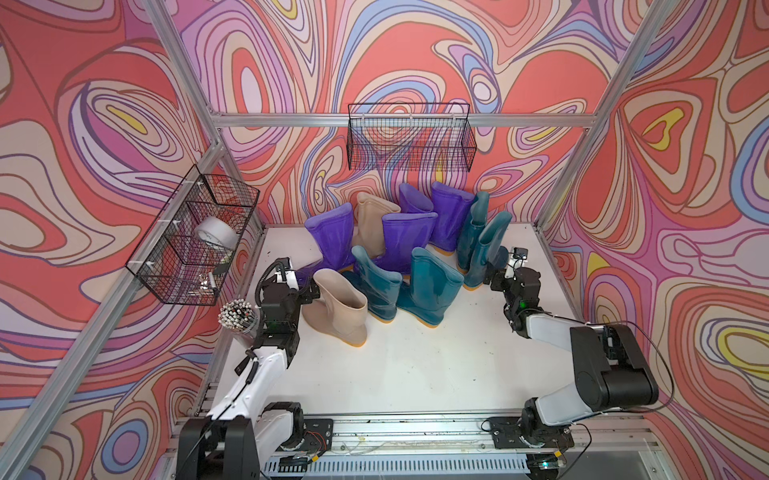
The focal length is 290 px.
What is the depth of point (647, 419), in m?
0.766
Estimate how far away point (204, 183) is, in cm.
84.6
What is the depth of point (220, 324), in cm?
75.9
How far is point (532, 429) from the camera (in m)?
0.676
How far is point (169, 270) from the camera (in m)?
0.713
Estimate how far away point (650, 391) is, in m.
0.448
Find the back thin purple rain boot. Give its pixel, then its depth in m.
(411, 199), 0.982 m
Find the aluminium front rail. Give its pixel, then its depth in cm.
(432, 436), 76.4 cm
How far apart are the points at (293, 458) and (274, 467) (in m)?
0.048
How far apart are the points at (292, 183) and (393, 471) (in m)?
0.967
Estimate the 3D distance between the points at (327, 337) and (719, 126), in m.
1.042
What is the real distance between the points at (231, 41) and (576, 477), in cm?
138.3
